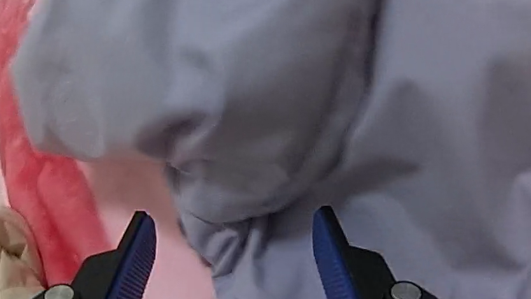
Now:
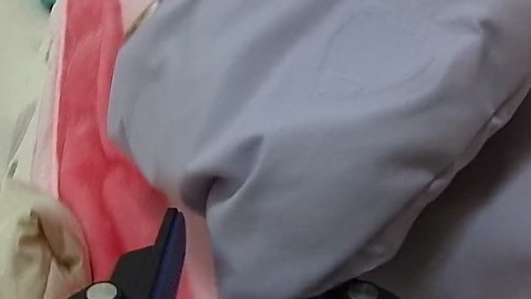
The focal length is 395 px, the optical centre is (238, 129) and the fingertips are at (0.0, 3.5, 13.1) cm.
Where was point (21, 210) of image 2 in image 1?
out of view
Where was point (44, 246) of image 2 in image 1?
out of view
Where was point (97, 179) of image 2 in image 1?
[34, 179]
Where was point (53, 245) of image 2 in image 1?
out of view
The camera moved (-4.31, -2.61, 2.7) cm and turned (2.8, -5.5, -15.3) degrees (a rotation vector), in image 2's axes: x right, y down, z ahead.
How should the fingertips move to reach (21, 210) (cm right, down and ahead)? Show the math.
Match in image 1: out of view, so can't triangulate
Estimated depth ≈ 19.6 cm
Right of the camera ≈ -12.3 cm
Down from the camera ≈ 4.6 cm
From the fingertips = (right, down, depth) − fingertips = (-12.3, 4.6, 19.6) − (0.0, 3.5, 13.1) = (-12.3, 1.1, 6.5) cm
Between the fingers? no
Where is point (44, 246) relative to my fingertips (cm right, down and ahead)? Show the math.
Match in image 1: out of view, so can't triangulate
Estimated depth ≈ 19.5 cm
Right of the camera ≈ -10.9 cm
Down from the camera ≈ 6.5 cm
From the fingertips = (right, down, depth) − fingertips = (-10.9, 6.5, 19.5) − (0.0, 3.5, 13.1) = (-10.9, 3.0, 6.4) cm
Between the fingers? no
